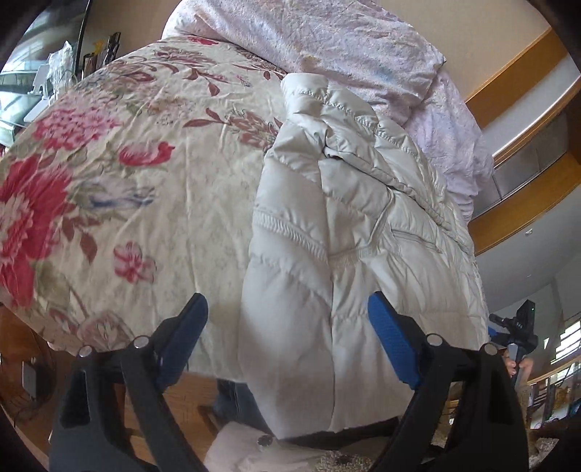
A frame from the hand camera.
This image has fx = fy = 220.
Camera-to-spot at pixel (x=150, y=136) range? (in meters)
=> 0.148
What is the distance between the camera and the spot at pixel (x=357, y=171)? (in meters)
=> 0.238
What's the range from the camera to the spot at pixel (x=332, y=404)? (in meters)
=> 0.104
